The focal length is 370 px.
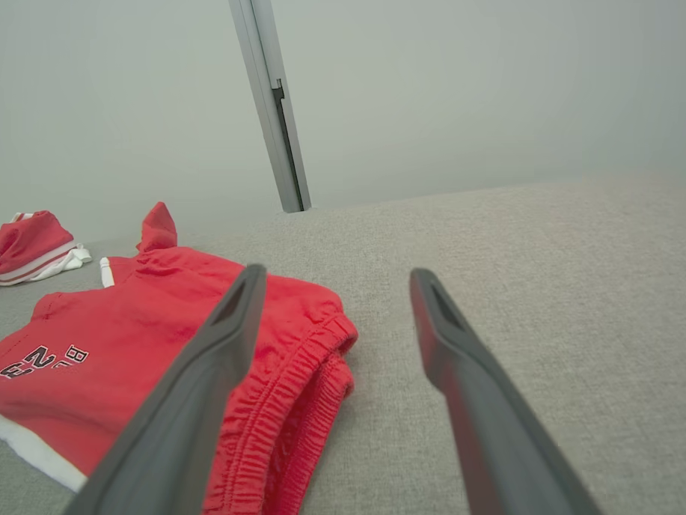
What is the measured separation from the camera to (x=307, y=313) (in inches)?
8.56

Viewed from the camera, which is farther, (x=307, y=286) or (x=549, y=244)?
(x=549, y=244)

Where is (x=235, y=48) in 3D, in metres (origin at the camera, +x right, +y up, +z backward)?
(-0.188, 0.366, -0.630)

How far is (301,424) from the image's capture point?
0.188 meters

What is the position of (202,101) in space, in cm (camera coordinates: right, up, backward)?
(-26.4, 29.3, -67.9)

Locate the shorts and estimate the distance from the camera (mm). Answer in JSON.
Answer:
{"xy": [126, 343], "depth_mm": 267}

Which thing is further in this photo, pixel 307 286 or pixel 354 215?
pixel 354 215

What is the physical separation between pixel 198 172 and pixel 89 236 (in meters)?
0.336

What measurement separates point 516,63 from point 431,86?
14.3 cm

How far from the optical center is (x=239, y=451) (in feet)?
0.499

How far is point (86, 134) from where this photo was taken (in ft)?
2.368

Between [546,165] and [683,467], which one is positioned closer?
[683,467]

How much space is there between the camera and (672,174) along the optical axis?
40.9 cm

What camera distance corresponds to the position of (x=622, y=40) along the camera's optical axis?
1.874 feet

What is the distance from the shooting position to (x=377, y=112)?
671 mm

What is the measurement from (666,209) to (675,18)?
1.441ft

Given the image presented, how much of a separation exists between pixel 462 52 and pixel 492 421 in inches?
26.70

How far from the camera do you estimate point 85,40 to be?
0.633 meters
